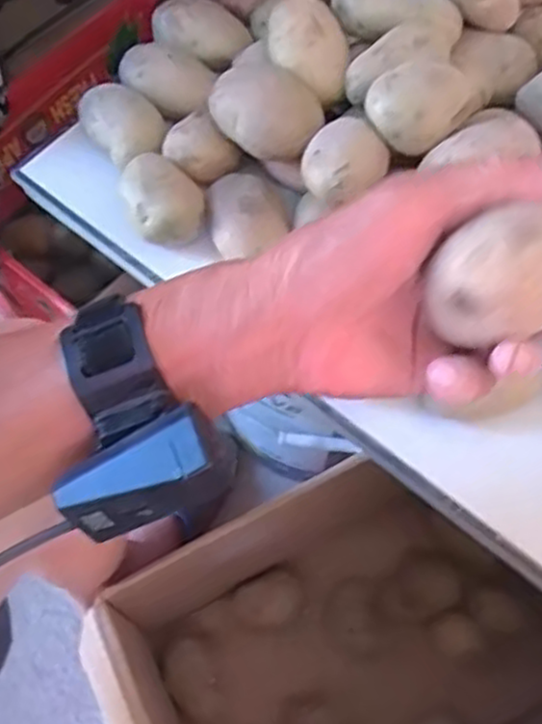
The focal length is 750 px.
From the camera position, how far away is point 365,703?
2.408 feet

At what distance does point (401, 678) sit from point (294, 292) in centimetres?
57.4

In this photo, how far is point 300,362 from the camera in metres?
0.310

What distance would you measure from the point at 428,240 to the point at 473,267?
0.079 ft

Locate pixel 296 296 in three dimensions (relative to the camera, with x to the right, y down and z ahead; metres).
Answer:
(0.010, -0.025, 0.296)

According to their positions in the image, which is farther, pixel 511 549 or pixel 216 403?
pixel 511 549

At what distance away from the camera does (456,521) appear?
1.506 feet

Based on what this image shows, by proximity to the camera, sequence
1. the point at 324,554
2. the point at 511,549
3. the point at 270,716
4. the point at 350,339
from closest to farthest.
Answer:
the point at 350,339 < the point at 511,549 < the point at 270,716 < the point at 324,554

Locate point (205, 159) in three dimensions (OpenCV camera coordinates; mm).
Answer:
(-48, -143, 538)

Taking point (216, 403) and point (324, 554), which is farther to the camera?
point (324, 554)

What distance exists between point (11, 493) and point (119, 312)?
0.090 m

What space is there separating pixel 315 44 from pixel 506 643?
58.0cm

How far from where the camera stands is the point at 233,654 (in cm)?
74.9

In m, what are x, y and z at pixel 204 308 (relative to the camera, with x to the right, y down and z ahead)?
(-0.027, -0.021, 0.302)

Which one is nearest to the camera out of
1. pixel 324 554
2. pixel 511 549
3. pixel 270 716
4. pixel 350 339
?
pixel 350 339

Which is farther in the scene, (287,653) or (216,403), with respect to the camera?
(287,653)

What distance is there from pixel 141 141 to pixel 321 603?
51.8 centimetres

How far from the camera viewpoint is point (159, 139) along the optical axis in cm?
53.8

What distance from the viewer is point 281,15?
0.526 metres

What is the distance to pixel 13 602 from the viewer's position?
803 millimetres

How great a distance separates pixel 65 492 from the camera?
292mm

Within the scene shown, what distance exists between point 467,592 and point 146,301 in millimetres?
581

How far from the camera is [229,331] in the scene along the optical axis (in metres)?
0.301
